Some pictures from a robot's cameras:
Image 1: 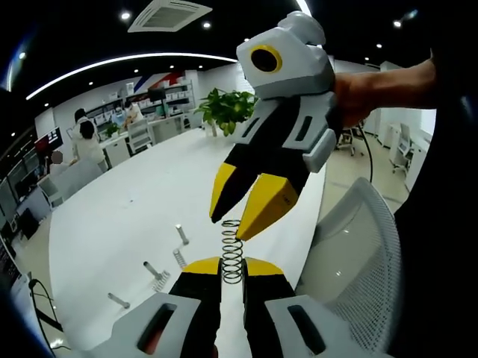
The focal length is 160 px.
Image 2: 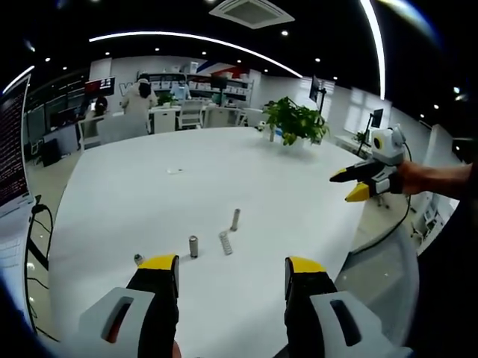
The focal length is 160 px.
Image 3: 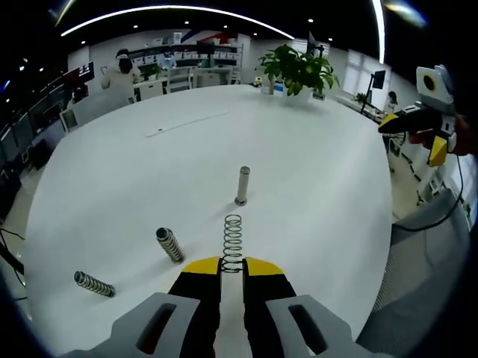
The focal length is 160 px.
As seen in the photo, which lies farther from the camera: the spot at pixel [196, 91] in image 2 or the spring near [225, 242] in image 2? The spot at pixel [196, 91] in image 2.
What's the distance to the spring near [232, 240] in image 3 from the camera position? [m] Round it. 0.2 m.
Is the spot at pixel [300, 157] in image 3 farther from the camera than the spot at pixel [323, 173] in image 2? No.
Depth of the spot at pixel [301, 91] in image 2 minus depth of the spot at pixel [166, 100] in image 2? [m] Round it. 2.3 m.
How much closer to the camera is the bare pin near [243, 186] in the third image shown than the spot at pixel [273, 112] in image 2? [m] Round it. 0.6 m.
